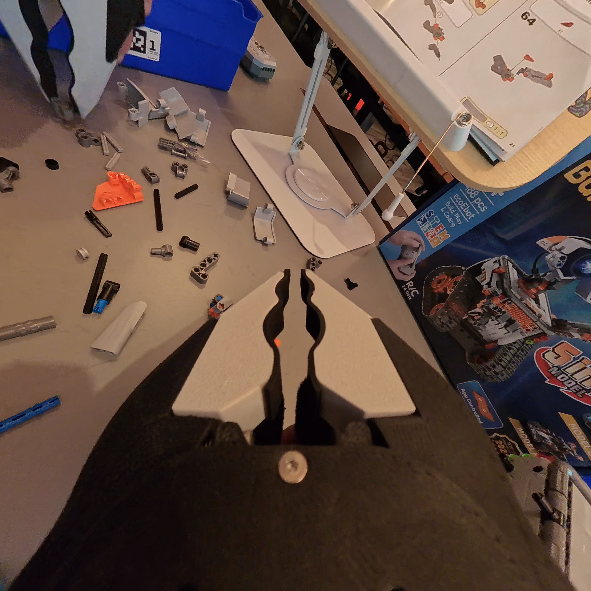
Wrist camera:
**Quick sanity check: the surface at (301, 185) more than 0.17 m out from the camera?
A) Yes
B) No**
A

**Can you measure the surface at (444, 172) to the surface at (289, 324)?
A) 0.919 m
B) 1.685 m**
B

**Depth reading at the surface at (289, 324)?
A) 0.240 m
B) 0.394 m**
A

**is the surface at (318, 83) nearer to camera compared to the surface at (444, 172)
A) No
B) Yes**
B

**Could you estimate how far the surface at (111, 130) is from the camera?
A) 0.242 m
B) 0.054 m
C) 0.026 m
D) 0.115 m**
A

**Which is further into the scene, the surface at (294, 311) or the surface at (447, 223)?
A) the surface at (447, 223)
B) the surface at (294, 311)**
A

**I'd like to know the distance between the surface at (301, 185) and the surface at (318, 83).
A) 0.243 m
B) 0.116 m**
B

